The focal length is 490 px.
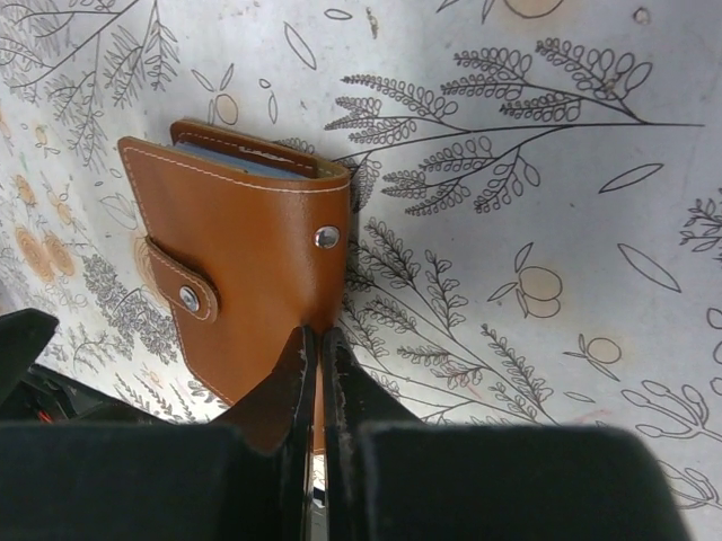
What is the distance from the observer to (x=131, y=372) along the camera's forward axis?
29.3cm

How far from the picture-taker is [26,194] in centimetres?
25.7

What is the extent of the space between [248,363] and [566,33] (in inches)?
5.33

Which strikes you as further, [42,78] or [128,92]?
[42,78]

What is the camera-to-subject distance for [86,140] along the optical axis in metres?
0.194

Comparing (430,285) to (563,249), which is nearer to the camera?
(563,249)

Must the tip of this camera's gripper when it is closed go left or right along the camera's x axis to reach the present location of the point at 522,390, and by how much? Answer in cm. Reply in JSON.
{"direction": "right", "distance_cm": 5.4}

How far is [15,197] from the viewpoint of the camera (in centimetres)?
26.8

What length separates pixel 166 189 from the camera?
146mm

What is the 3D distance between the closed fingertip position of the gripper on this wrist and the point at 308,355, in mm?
35

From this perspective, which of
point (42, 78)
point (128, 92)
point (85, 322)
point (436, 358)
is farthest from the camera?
point (85, 322)

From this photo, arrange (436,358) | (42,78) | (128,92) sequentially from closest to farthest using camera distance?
1. (436,358)
2. (128,92)
3. (42,78)

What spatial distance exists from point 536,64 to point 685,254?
4.5cm

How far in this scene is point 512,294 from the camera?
0.119 meters

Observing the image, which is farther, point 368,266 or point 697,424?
point 368,266

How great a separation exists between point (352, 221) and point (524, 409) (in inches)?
2.69

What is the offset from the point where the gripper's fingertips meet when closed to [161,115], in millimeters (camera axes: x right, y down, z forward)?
(-55, -72, 11)

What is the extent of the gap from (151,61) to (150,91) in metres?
0.011

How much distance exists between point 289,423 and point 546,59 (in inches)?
3.10

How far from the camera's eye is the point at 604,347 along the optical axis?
0.367 feet

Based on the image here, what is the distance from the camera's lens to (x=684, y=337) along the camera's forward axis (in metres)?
0.102

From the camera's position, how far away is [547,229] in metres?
0.107

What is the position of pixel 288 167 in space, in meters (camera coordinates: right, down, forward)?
(-0.020, -0.028, 0.132)

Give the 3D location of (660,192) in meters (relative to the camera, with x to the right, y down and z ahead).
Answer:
(0.054, -0.014, 0.092)

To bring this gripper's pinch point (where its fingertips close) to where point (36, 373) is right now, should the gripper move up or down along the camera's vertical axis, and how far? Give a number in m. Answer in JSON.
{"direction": "down", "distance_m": 0.077}

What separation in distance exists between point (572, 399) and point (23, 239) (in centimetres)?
32.1

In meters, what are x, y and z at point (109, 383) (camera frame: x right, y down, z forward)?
(-0.177, 0.080, 0.329)
